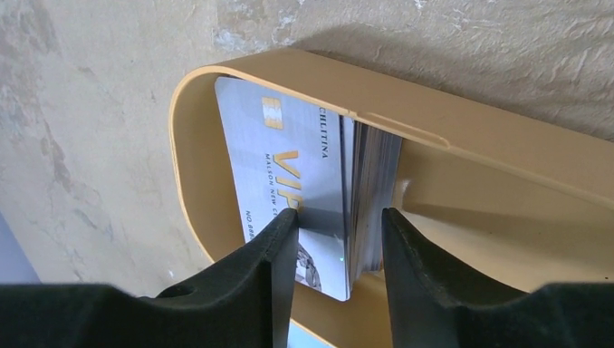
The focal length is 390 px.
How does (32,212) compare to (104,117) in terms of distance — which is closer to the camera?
(104,117)

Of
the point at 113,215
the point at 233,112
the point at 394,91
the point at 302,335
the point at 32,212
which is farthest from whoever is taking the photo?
the point at 32,212

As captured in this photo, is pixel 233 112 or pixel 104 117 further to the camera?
pixel 104 117

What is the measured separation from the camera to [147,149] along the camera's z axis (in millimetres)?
266

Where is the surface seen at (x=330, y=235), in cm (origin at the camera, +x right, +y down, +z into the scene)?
(0.9, 2.3, 14.6)

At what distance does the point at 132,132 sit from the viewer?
26.8 centimetres

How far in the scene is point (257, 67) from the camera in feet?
0.416

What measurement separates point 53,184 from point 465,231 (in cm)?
40.2

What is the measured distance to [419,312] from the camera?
0.236ft

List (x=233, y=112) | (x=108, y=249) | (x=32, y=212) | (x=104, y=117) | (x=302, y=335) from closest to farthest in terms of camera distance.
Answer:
(x=233, y=112) < (x=302, y=335) < (x=104, y=117) < (x=108, y=249) < (x=32, y=212)

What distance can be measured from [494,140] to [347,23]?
7.4cm

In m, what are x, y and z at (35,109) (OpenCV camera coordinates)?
(-0.226, -0.054, 0.350)

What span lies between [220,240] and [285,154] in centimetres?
6.6

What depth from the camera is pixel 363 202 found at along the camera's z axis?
139 millimetres

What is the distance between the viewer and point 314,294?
0.565 feet

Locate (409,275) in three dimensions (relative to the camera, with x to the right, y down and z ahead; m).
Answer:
(0.023, 0.022, 0.085)

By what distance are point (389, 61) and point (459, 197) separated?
5.5 cm

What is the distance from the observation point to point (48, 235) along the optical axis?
49.4 cm

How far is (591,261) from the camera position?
118mm

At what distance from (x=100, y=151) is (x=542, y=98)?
0.299 metres

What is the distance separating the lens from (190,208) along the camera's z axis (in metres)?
0.177

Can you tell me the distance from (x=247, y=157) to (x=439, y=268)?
0.092 m
